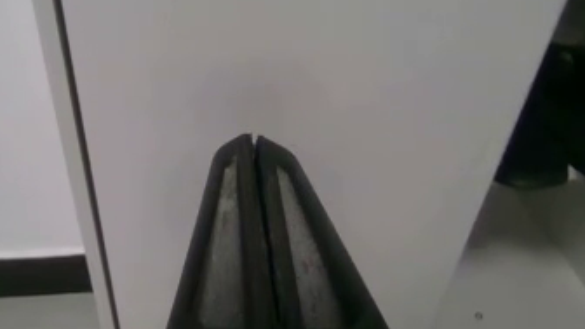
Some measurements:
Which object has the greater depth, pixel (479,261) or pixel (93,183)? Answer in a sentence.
Pixel (479,261) is further.
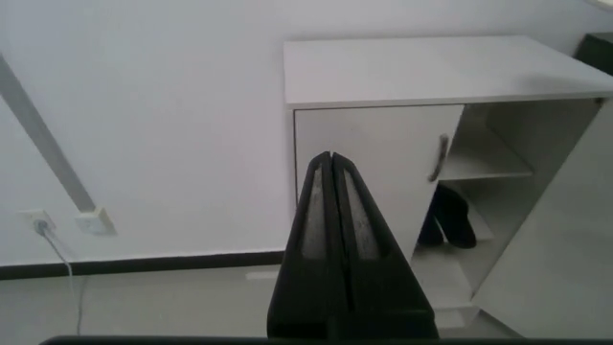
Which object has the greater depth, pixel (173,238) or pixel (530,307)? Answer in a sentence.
Pixel (173,238) is further.
